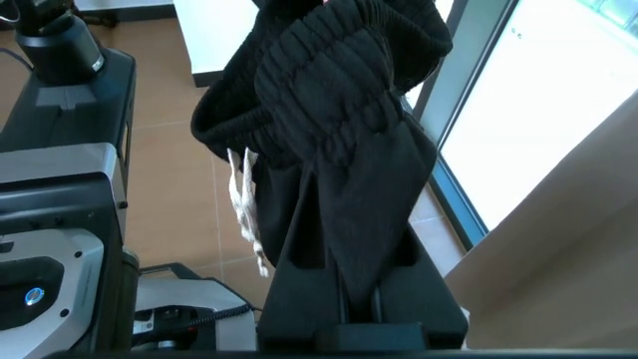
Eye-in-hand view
Question: What's the extra depth of the spot at pixel 155,306 beyond the spot at pixel 10,151? A rough figure will do.
Answer: 48 cm

Question: What's the extra depth of the spot at pixel 495,37 beyond the spot at pixel 23,301? A rough figure will do.
Answer: 75 cm

Question: What's the extra depth of the spot at pixel 108,35 beyond the spot at pixel 580,318? A rough figure will do.
Answer: 135 cm

Question: How far does the spot at pixel 479,93 lie from the point of view of this shot? A rough figure will do.
Answer: 121 cm

